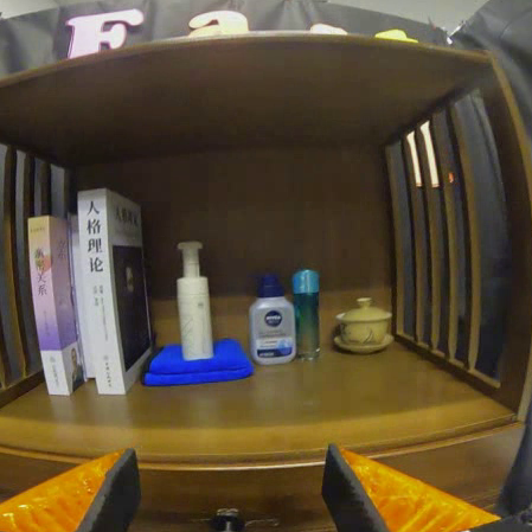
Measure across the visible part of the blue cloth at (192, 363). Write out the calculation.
Real size ≈ 12.2 cm
Edges: (148, 368), (247, 357)
Size in pixels = √((247 − 148)² + (368 − 357)²) = 100 px
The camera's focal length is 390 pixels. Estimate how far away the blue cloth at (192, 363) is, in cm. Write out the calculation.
Depth = focal length × real size ÷ size in pixels = 390 × 12.2 ÷ 100 = 47.6 cm
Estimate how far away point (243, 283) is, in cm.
61.2
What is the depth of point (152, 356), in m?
0.54
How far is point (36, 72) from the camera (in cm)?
25.5
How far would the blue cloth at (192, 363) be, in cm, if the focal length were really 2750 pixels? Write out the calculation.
Depth = focal length × real size ÷ size in pixels = 2750 × 12.2 ÷ 100 = 335.5 cm
